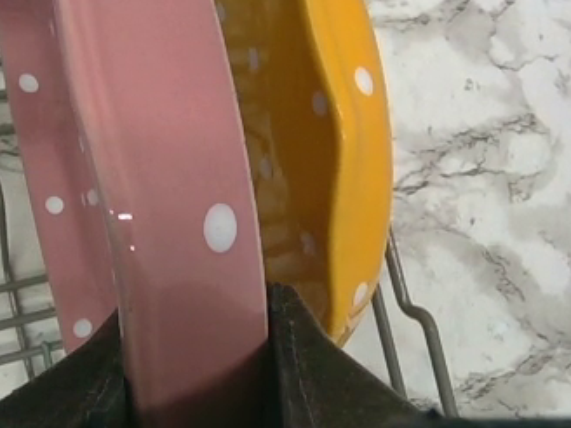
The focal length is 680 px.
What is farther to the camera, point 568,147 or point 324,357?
point 568,147

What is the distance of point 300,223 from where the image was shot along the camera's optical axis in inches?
7.57

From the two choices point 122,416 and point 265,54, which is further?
point 265,54

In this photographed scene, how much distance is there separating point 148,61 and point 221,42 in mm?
13

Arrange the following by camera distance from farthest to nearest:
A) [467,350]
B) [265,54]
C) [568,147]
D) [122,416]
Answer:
1. [568,147]
2. [467,350]
3. [265,54]
4. [122,416]

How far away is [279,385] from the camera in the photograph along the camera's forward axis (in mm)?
101

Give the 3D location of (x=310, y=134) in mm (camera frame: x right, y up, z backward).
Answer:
(6, 20, -177)

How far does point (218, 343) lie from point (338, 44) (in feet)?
0.273

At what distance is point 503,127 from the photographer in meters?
0.434

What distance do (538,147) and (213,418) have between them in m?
0.386

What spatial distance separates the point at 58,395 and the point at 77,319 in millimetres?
164

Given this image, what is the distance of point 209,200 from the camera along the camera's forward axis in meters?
0.100

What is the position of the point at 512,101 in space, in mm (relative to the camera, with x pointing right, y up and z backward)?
(144, 71, -440)

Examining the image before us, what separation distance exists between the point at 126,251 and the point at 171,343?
1.6 cm

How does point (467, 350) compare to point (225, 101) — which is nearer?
point (225, 101)

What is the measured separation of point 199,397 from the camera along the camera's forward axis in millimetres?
105

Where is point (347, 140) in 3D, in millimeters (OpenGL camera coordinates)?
(14, 17, -156)

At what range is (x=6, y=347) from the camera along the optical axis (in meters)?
0.295

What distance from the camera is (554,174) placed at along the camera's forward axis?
44.7cm

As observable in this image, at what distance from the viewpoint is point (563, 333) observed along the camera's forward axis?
43.2cm

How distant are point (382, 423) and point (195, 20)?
2.47 inches

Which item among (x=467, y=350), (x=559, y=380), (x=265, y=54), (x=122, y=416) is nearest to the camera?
(x=122, y=416)

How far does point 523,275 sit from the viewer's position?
425 mm
